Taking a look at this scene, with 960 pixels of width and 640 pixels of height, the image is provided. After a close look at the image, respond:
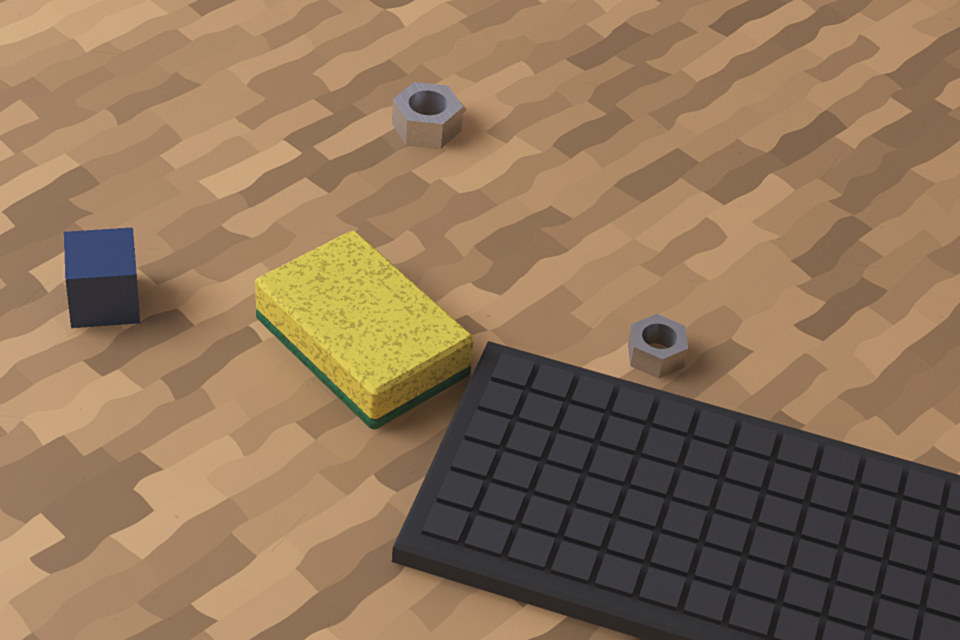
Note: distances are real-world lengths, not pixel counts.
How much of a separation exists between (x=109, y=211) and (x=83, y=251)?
0.232 ft

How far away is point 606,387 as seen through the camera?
0.88 metres

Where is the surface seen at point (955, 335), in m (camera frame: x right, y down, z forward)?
(0.231, 0.008, 0.946)

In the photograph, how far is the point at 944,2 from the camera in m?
1.14

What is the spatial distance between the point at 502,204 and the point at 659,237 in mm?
82

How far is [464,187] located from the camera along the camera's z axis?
1.00m

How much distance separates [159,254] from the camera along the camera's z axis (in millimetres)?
948

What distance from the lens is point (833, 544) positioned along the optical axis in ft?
2.72

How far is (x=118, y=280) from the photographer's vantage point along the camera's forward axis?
0.89m

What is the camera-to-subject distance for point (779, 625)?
796 millimetres

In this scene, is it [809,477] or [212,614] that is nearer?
[212,614]

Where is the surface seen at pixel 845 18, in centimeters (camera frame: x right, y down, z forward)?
(21.1, -17.4, 112.4)

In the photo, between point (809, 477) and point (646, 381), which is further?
point (646, 381)

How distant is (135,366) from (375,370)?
0.378ft

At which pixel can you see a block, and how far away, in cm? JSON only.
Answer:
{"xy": [101, 277], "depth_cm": 88.9}

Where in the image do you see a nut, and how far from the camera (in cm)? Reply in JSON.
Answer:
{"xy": [660, 335], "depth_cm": 92.4}

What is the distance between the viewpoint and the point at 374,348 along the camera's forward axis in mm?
877

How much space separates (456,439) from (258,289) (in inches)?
4.85

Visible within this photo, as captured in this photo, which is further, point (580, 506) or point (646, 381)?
point (646, 381)
